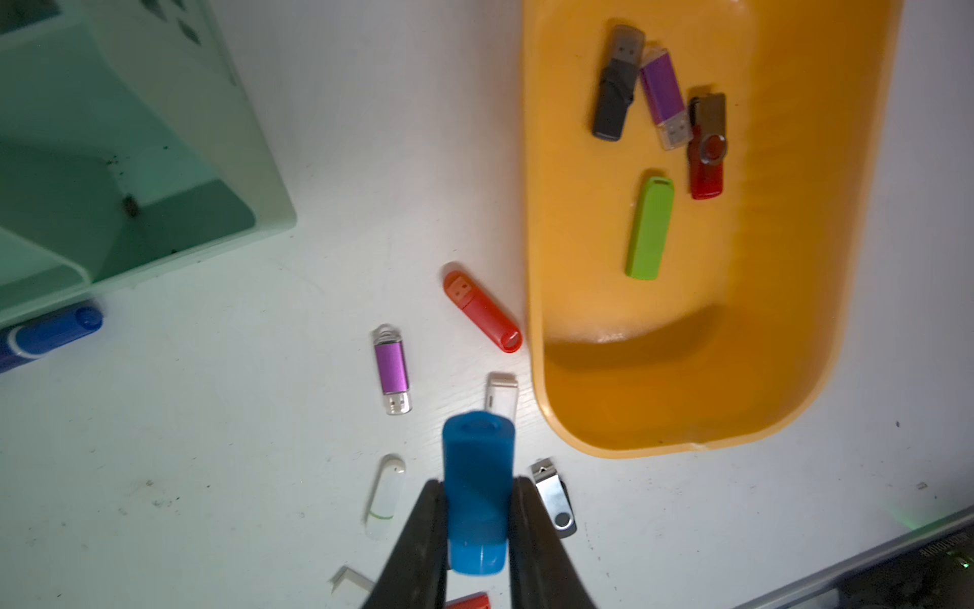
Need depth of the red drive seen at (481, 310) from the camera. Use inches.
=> Looks like 8.3 in.
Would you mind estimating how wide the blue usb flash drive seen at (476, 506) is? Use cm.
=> 1.6 cm
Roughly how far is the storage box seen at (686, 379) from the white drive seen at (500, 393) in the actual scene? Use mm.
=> About 128 mm.
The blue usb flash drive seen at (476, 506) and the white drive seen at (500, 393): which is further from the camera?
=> The white drive is further away.
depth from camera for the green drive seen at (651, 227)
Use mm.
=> 208 mm or so.
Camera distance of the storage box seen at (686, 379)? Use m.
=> Looks like 0.235 m.
